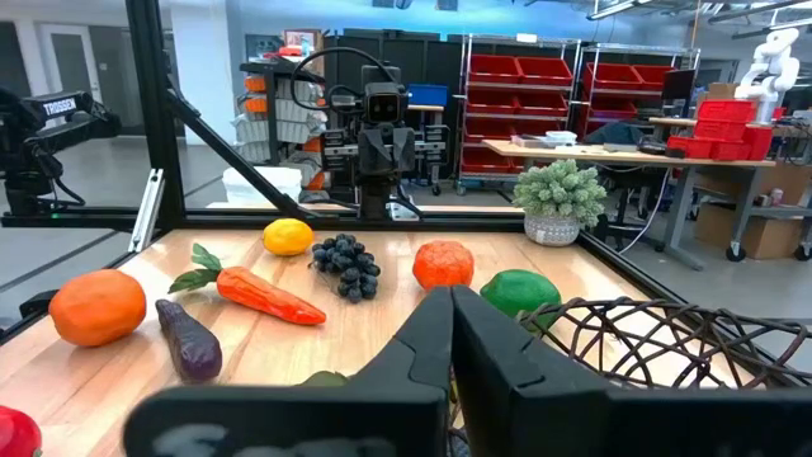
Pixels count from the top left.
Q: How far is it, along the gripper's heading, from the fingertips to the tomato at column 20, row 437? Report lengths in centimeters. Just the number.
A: 8.8
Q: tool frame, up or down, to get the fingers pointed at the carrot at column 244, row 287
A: down
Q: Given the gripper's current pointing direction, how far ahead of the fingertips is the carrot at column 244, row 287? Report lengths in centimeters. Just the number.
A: 31.4
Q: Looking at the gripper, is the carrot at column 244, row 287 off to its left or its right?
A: left
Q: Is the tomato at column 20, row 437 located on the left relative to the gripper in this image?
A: Yep
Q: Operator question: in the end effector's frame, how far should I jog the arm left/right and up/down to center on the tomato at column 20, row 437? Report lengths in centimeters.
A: left by 24.2, down by 14.5
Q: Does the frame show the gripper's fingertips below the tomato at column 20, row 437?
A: Nope
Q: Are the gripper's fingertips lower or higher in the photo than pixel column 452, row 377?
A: Higher
